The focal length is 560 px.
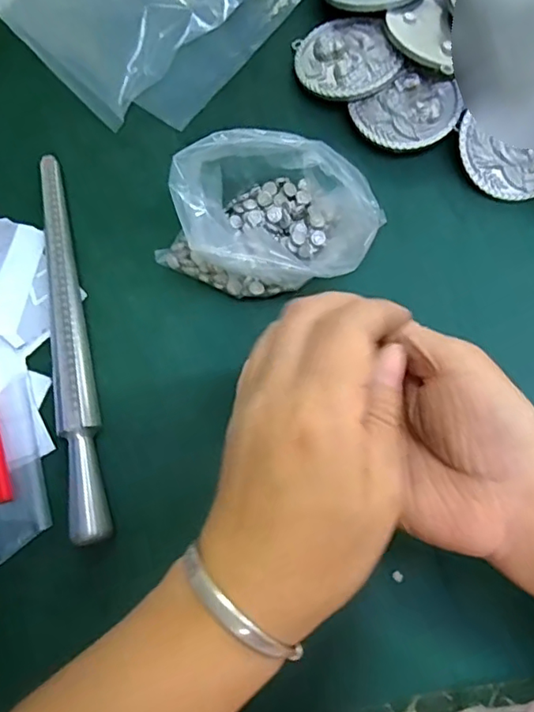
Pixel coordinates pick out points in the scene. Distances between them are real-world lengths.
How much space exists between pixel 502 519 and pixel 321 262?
0.171 meters

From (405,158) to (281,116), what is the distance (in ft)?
0.292

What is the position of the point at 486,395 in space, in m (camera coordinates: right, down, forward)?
(0.085, 0.015, 0.217)

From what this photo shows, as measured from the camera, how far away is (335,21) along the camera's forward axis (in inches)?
15.58

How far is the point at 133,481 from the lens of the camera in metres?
0.312

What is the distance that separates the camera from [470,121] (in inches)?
14.23

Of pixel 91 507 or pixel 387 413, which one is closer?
pixel 387 413

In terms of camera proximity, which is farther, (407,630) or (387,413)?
(407,630)

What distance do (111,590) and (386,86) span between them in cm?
35.5

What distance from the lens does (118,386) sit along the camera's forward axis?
1.079ft

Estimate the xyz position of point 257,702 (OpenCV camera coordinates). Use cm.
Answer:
(-0.5, 17.9, 28.8)

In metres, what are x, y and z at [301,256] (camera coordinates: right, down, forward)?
(0.020, -0.059, 0.328)

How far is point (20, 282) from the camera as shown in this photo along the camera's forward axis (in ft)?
1.127

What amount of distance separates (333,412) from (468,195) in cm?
25.2

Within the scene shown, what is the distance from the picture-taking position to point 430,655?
11.61 inches

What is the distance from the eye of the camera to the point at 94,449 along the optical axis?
311 mm

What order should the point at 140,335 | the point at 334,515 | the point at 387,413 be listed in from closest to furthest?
the point at 334,515
the point at 387,413
the point at 140,335

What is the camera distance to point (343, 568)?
0.184 meters

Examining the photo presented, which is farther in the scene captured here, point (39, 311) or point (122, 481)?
point (39, 311)

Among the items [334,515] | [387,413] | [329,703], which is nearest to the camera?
[334,515]

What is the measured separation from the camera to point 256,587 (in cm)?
18.5

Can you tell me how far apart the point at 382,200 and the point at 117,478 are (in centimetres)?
24.1
